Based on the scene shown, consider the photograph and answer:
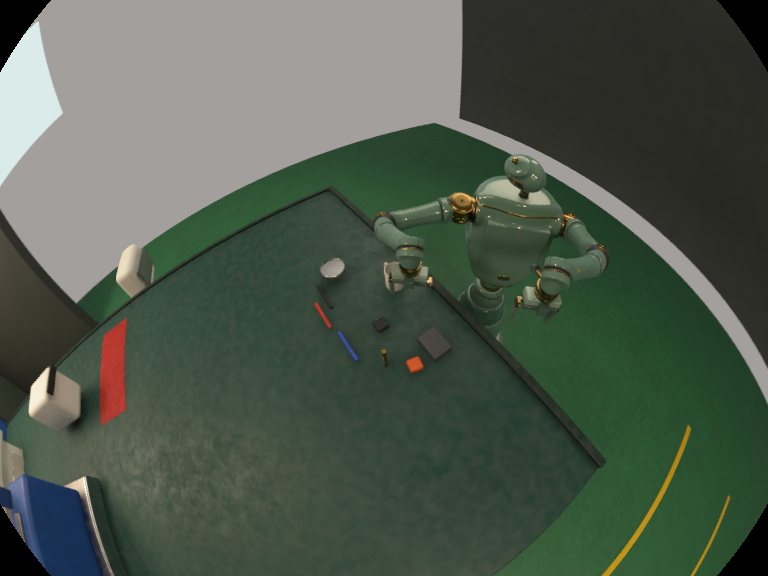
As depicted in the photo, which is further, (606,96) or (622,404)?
(606,96)

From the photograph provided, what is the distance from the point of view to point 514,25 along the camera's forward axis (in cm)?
278.6

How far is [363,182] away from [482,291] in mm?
2817

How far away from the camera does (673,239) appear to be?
2.500 meters

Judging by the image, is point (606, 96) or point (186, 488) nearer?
point (186, 488)

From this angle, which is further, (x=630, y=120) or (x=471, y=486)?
(x=630, y=120)

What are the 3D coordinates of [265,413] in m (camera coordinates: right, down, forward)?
(-0.454, 0.481, 0.870)

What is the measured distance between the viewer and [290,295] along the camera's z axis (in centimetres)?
121.7

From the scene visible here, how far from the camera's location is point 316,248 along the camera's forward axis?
4.613 ft

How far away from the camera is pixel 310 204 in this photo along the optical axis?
66.54 inches

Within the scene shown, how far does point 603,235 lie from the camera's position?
2.675 metres

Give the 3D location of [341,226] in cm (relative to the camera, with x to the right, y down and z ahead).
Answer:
(-24.8, -35.9, 150.8)

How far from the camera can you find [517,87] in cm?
375.2

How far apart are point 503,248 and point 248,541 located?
4.978 ft

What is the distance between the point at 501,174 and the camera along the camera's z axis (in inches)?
141.70

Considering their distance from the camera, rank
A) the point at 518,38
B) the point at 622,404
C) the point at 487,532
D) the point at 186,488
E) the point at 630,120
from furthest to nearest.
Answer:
1. the point at 518,38
2. the point at 630,120
3. the point at 622,404
4. the point at 186,488
5. the point at 487,532

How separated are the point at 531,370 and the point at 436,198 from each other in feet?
7.663

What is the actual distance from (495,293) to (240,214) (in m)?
3.571

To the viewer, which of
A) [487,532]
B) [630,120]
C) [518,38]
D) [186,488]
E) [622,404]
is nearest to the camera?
[487,532]

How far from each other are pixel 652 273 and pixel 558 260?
140.43 inches

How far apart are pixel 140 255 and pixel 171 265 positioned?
163.9 centimetres

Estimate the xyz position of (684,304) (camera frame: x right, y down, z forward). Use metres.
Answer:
(3.981, 0.219, 1.863)

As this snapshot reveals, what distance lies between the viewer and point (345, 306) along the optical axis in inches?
45.56
